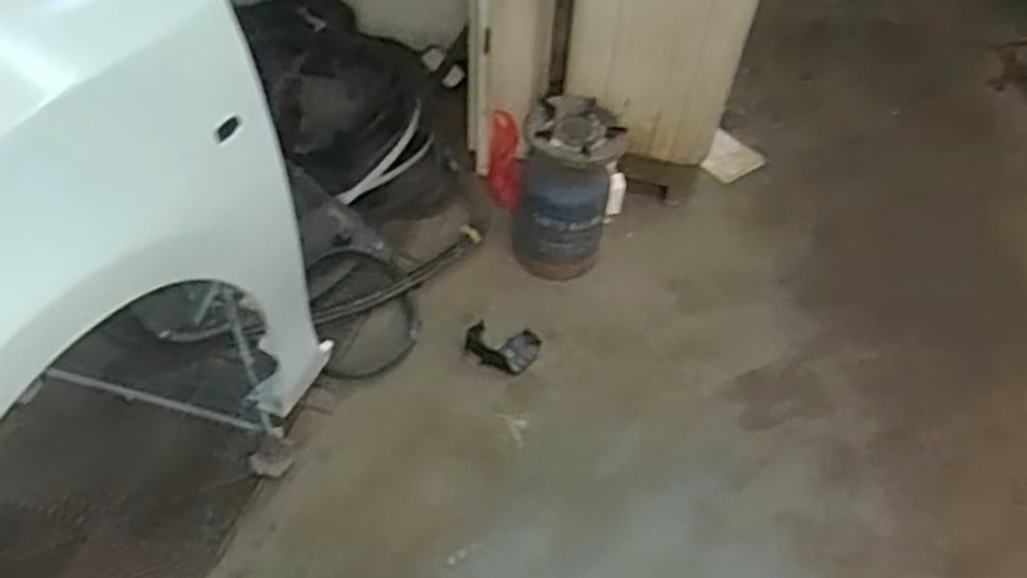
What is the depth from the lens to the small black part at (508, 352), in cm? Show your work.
Edge pixels: (466, 331), (536, 359)
Real size across the view ~ 15.8 cm
Size in pixels = sqrt((536 - 466)**2 + (359 - 331)**2) = 75 px
Focal length ~ 880 px
Distance from the camera = focal length * real size / size in pixels = 880 * 15.8 / 75 = 185.4 cm
